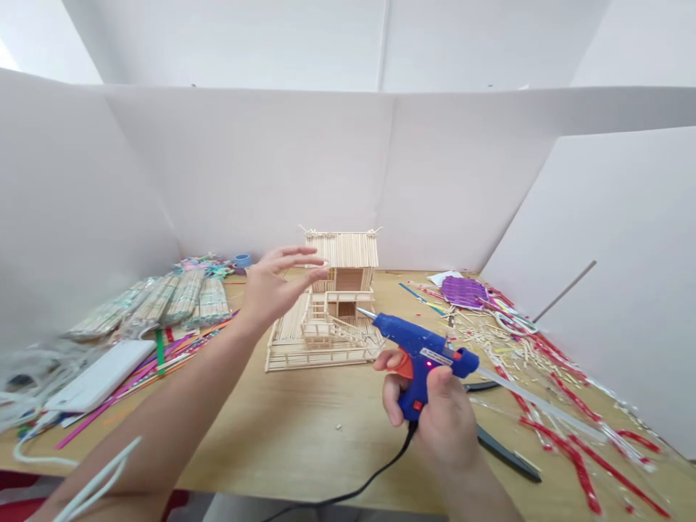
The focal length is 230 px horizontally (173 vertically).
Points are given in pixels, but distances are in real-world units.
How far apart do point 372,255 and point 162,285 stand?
1.812 ft

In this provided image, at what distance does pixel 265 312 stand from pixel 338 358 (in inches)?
10.94

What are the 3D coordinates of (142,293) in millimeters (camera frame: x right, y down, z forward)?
(-533, 110, 591)

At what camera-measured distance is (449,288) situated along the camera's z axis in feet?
2.27

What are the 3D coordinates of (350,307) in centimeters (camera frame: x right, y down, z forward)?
(0.7, 16.0, 59.6)

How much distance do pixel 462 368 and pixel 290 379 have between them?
0.35m

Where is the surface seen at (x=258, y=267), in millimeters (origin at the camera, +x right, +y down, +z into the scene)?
(-100, 10, 256)

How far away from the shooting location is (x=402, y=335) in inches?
8.61

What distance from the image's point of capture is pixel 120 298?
57.5cm

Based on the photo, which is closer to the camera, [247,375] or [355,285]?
[247,375]

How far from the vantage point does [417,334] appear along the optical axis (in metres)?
0.21

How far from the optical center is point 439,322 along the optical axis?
571 mm

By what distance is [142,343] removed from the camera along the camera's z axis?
47.6 centimetres

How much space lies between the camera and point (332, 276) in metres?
0.50

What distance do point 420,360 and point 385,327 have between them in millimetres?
49

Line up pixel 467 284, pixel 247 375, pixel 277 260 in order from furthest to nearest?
1. pixel 467 284
2. pixel 247 375
3. pixel 277 260

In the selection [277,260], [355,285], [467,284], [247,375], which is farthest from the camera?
[467,284]

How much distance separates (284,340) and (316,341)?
0.283ft

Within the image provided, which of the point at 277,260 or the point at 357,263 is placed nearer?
the point at 277,260

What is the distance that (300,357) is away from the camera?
442 mm

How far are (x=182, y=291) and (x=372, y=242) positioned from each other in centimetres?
51.9

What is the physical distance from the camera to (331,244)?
1.559ft
